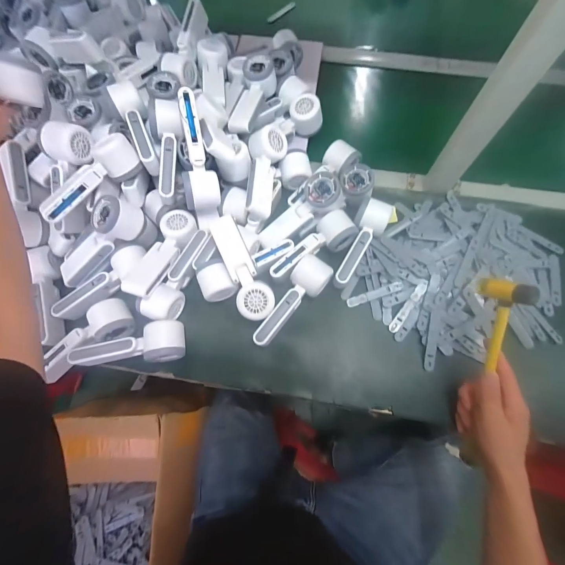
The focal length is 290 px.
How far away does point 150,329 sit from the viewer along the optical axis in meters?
0.431

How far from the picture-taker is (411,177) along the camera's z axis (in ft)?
1.844

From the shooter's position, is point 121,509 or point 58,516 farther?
point 121,509

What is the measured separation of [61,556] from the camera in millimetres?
234

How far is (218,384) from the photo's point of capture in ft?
1.483

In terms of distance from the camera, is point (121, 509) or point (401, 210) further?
point (121, 509)

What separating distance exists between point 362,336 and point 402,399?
11.0cm

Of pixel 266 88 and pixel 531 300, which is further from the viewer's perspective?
pixel 266 88

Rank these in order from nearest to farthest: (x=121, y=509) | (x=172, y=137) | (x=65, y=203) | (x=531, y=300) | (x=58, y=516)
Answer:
(x=58, y=516) → (x=531, y=300) → (x=65, y=203) → (x=172, y=137) → (x=121, y=509)

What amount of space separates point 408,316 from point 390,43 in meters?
0.772

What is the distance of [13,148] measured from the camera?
0.456 metres

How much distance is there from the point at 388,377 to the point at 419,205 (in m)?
0.320

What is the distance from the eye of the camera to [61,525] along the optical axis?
0.240 metres

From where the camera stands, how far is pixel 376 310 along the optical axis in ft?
1.563

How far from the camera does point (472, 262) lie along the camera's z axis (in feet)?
1.535

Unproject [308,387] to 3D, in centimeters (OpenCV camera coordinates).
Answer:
(4.1, 16.3, 44.5)

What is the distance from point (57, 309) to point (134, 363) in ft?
0.486

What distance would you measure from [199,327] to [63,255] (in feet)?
0.847

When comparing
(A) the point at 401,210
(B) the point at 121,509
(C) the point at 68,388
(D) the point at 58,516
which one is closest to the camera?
(D) the point at 58,516

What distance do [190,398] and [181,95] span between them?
66.5cm

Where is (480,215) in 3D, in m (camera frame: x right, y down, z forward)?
(0.355, -0.120, 0.512)

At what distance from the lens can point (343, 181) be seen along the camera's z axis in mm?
506

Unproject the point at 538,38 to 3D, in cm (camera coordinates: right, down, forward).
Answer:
(27.7, -26.3, 30.9)
